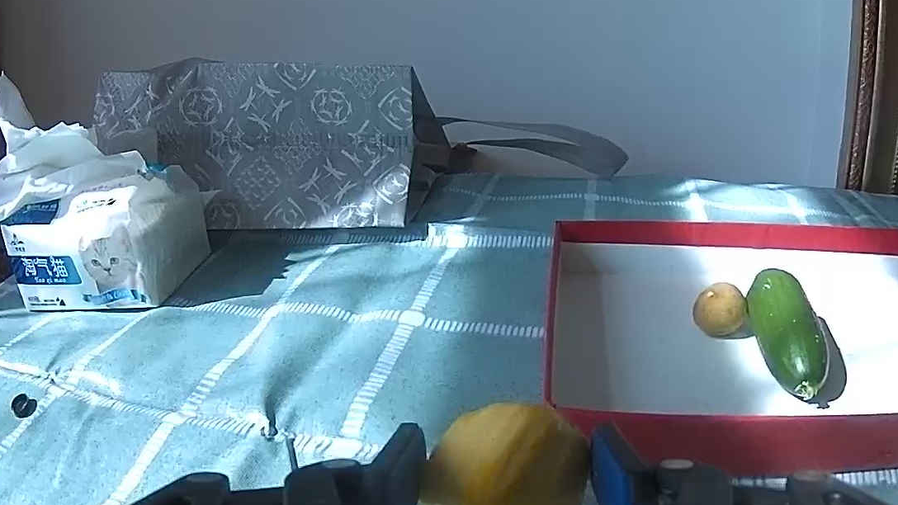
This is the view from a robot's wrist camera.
Does the small round yellow fruit have a width larger than 6 cm? (Y/N) N
How far away from the viewer does the small round yellow fruit sit? Give it in cm. 29.6
Distance from the tissue pack at (101, 251) to the red tray at (836, 445)? Give it in cm. 40.6
